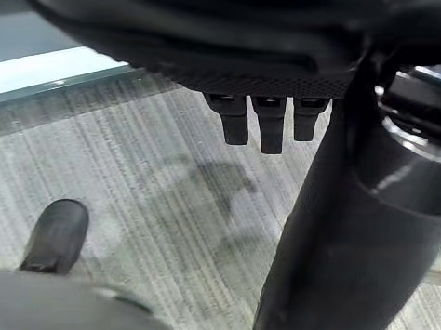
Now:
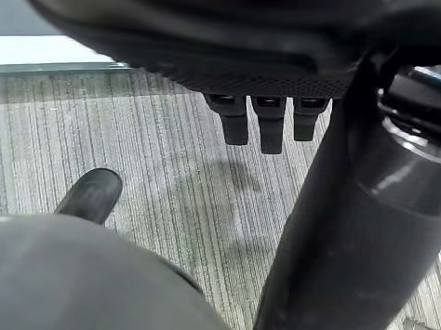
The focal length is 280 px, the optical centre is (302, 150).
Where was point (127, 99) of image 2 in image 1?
[67, 120]
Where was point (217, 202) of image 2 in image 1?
[194, 204]
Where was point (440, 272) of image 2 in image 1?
hidden
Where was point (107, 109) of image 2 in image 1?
[48, 136]
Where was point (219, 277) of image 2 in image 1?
[215, 276]
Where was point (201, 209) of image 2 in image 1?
[179, 216]
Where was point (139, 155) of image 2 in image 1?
[97, 177]
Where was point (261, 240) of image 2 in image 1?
[249, 230]
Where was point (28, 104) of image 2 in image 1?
out of view
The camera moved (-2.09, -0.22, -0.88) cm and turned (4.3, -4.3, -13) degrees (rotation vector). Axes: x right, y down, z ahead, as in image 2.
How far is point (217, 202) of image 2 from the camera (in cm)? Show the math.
In image 1: (194, 204)
Lens distortion: small
With the camera's turn undone = (194, 204) rotated by (-4.3, 4.3, 13) degrees = (205, 201)
Disparity in x = 205 - 217 = -12 px
Pixels from centre = 205 - 302 = -97 px
Depth = (focal length × move right - pixels from centre × move ahead) / disparity = (280 × (-2.09) - (-97) × (-0.88)) / (-12) = (-585.2 - 85.36) / (-12) = -670.56 / (-12) = 55.9 cm
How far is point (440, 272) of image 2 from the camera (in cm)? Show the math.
In image 1: hidden, so can't triangulate
Depth by eye ≈ 55.7 cm
